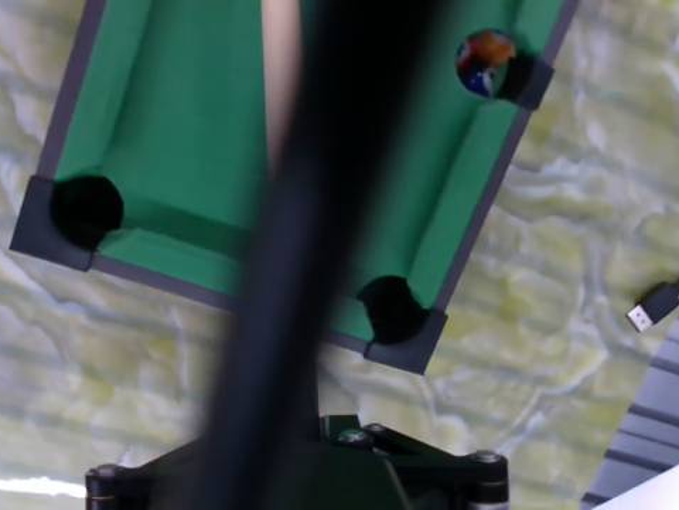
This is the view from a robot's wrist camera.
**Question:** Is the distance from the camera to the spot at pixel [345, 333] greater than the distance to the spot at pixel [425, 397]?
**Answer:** no

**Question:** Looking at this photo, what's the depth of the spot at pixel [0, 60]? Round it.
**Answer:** Maybe 35 centimetres.

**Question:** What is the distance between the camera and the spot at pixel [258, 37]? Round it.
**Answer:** Roughly 32 centimetres.

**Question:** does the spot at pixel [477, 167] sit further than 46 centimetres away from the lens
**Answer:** no

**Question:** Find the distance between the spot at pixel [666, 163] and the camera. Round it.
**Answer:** It's about 45 centimetres away.

